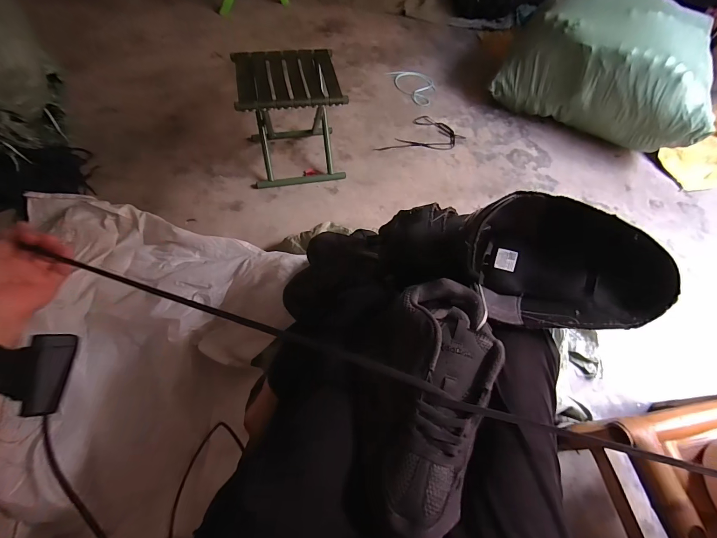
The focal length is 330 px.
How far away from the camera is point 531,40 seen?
49.68 inches

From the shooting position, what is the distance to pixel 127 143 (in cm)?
122.3

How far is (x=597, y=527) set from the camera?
704 millimetres

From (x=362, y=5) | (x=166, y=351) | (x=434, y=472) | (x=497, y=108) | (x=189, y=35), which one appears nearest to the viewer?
(x=434, y=472)

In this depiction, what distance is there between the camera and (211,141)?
50.71 inches

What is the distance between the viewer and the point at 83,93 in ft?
4.20

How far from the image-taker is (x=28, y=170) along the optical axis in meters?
1.02

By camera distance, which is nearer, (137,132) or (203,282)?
(203,282)

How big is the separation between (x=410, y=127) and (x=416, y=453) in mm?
1306

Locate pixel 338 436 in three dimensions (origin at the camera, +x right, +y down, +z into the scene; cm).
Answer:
(-2.1, 17.4, 33.9)

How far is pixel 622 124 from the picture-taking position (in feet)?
4.05

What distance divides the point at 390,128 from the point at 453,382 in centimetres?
123.4

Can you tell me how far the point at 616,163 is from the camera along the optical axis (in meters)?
1.32

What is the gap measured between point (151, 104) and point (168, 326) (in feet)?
3.72

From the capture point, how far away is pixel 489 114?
1445mm

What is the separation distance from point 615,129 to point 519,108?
36.8cm

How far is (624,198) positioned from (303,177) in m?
1.21

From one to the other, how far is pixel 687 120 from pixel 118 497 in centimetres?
188.2

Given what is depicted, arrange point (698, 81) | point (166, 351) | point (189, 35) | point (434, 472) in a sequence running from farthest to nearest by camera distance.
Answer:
point (189, 35) > point (698, 81) > point (166, 351) > point (434, 472)

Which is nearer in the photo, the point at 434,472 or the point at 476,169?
the point at 434,472

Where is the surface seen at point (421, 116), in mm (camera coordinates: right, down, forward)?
(268, -646, 1385)

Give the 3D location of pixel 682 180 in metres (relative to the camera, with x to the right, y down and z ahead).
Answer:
(1.315, -0.360, 1.322)
